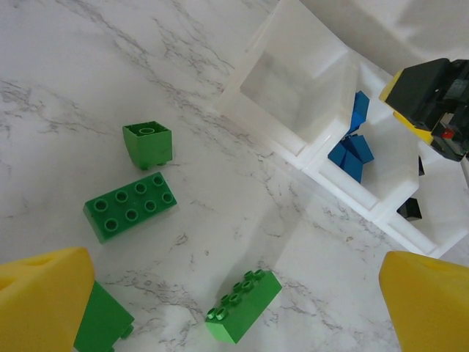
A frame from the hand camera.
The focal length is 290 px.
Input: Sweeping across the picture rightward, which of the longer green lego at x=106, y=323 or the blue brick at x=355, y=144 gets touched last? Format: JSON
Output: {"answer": "the blue brick"}
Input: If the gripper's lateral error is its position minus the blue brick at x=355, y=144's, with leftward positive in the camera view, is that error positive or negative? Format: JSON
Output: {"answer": "positive"}
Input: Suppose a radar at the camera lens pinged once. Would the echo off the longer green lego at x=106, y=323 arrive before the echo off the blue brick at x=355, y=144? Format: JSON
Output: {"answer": "yes"}
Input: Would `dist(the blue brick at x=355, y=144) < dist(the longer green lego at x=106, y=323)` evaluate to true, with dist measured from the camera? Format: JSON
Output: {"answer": "no"}
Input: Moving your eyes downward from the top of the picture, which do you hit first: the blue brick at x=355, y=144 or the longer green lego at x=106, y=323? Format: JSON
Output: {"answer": "the blue brick"}
